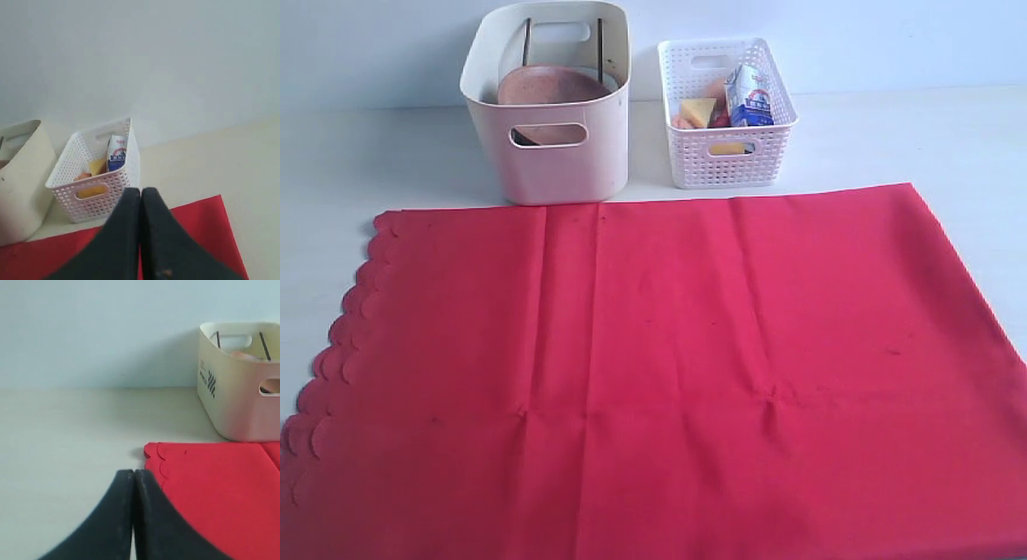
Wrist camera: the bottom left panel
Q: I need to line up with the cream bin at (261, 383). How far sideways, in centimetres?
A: 18.2cm to the right
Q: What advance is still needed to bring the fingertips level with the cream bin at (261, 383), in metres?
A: about 0.317m
